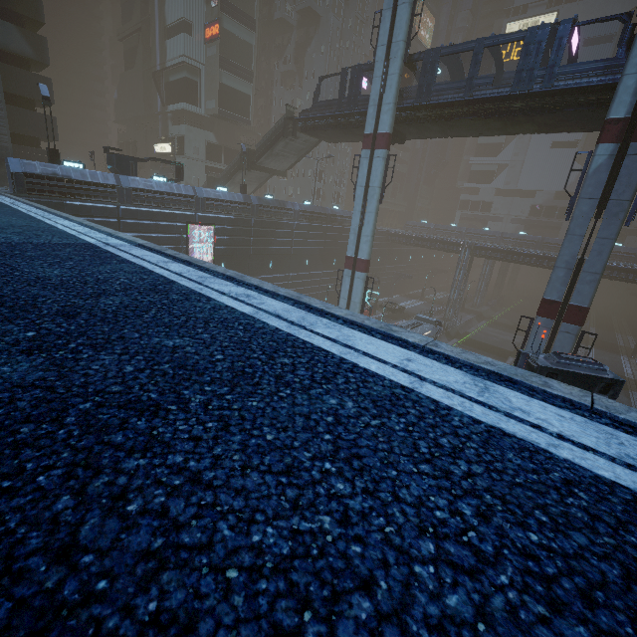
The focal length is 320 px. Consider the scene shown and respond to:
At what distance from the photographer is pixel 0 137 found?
2516 cm

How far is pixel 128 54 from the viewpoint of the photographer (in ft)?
166

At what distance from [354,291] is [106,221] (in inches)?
753

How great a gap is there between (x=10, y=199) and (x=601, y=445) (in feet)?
67.9

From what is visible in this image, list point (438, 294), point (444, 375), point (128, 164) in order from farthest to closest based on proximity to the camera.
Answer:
point (438, 294) > point (128, 164) > point (444, 375)

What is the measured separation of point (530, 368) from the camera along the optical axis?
1119 centimetres

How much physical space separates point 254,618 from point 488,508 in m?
0.98

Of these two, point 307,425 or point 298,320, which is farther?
point 298,320

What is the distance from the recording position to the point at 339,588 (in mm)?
963

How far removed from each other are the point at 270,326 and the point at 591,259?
20.3 metres

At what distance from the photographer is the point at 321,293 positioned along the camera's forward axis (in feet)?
145

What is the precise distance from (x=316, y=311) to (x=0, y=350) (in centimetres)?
265

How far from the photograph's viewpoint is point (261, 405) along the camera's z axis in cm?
180

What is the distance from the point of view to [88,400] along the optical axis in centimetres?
166

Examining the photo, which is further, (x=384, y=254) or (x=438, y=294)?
(x=438, y=294)

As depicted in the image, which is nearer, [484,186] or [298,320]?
[298,320]

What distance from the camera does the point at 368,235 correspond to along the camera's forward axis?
81.6ft

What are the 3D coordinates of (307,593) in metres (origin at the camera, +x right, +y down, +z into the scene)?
(-0.03, 0.81, 0.94)

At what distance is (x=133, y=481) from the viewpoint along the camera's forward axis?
4.04 ft

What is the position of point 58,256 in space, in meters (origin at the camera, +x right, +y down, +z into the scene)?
(-3.85, -0.92, 4.71)

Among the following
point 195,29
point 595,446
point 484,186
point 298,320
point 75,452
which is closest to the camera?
point 75,452

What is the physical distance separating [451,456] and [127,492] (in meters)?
1.43

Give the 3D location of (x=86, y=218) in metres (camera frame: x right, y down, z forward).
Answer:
(-15.88, -6.84, 21.77)
